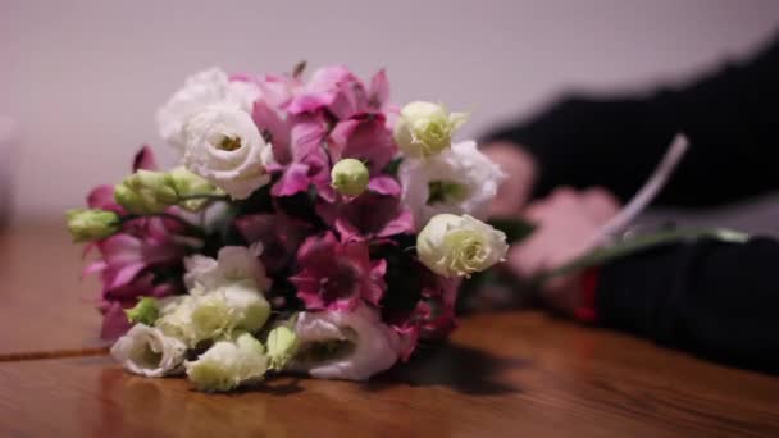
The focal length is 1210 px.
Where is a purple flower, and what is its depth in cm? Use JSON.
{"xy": [367, 217], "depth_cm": 70.9}
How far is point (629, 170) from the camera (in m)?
1.318
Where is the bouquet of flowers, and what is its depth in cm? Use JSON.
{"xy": [291, 231], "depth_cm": 72.0}
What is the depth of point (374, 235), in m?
0.695
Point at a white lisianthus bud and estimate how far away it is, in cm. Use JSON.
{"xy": [344, 343], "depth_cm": 71.1}
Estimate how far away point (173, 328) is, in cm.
68.1
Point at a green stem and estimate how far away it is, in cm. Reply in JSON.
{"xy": [641, 246], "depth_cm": 92.3}
